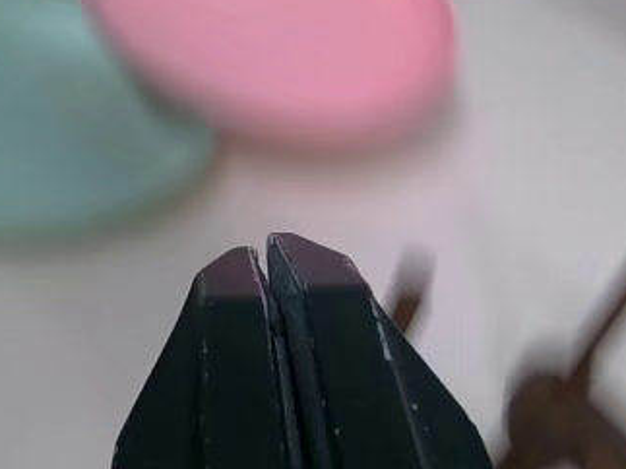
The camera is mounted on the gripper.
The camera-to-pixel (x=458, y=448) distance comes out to seven centimetres.
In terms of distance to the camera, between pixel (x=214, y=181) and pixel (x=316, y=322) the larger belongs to pixel (x=214, y=181).
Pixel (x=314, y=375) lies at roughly seven centimetres from the camera.
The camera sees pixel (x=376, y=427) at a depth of seven centimetres.
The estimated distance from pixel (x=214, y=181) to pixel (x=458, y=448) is twenty-eight centimetres.
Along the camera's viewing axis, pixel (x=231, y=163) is thirty-four centimetres out.
